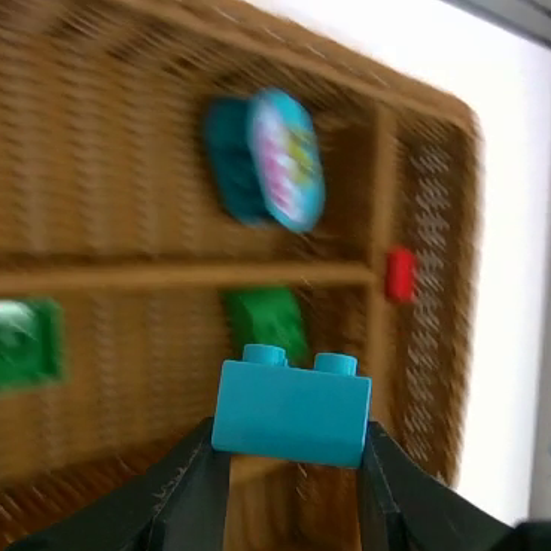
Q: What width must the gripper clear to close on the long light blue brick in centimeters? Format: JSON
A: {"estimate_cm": 2}
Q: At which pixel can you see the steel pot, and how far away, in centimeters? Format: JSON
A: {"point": null, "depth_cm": null}
